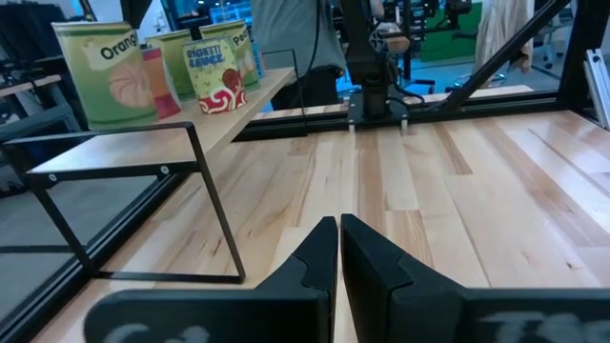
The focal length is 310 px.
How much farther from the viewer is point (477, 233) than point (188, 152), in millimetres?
About 60 millimeters
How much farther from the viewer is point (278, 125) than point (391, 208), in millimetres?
About 297 millimeters
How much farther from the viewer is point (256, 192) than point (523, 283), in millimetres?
About 214 millimeters
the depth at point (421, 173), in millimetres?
About 468 millimeters
